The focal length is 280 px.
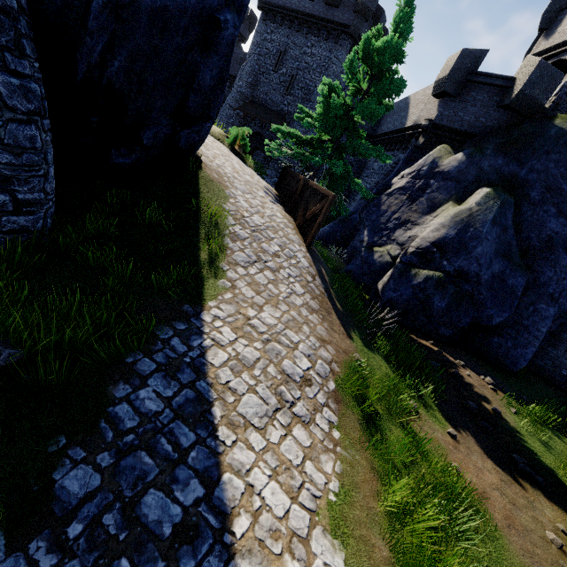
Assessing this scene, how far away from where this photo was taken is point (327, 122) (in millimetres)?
12797

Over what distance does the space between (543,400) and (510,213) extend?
691 cm

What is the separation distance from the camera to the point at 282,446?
395 centimetres

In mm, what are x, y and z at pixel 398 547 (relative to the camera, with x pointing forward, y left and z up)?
(3457, -1399, -3225)

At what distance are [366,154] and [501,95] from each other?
7.61 metres

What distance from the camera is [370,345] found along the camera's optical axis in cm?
774

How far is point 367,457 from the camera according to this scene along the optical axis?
447cm

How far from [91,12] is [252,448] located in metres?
6.78

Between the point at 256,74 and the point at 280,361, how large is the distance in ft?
105

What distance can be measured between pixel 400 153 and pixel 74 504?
853 inches

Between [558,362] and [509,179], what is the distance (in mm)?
8217

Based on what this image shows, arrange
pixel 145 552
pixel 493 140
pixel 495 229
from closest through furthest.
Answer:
pixel 145 552 < pixel 495 229 < pixel 493 140

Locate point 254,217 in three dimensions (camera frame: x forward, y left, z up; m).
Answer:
(9.05, 0.92, 2.11)

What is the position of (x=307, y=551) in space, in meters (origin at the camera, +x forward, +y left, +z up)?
(3.01, -0.26, -2.84)

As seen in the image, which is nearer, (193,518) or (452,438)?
(193,518)

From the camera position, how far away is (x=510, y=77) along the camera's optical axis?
13.1 m

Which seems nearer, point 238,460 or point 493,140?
point 238,460

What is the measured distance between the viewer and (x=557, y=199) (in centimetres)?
1146

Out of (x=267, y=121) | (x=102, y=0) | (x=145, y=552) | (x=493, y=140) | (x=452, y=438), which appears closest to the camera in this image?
(x=145, y=552)

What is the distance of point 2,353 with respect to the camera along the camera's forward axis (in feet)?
10.5

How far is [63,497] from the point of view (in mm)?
2539

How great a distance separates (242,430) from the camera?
12.7ft
